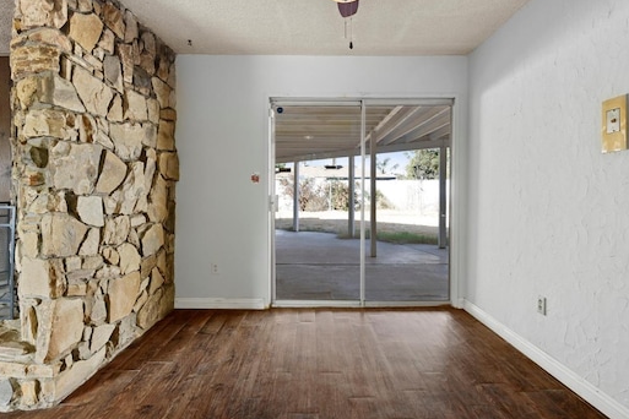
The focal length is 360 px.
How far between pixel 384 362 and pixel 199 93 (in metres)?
3.03

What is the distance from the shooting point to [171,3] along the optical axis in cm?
259

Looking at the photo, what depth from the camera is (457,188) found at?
12.0 ft

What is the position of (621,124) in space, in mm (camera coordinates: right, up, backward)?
(1596, 446, -1819)

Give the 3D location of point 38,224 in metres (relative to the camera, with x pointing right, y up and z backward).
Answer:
(-1.55, -0.08, -2.01)

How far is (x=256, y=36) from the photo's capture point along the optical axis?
3.14m

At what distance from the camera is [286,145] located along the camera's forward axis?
4.23 m

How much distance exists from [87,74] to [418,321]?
3.29m

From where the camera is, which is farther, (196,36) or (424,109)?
(424,109)

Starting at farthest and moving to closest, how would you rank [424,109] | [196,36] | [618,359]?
[424,109]
[196,36]
[618,359]

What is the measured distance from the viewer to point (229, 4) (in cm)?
260

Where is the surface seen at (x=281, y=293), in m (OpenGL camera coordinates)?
(-0.39, -0.97, -4.21)

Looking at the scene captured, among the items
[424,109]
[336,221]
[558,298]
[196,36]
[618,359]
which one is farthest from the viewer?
[336,221]

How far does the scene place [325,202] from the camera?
495 cm

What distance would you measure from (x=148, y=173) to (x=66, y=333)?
4.62ft

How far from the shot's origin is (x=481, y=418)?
1.96 m

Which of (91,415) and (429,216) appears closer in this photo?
(91,415)

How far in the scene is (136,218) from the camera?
2.91 meters

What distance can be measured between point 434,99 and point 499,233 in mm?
1528

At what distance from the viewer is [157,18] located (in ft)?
9.29

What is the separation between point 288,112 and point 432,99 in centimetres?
153

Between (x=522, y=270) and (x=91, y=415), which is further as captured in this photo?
(x=522, y=270)

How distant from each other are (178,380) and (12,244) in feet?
4.59
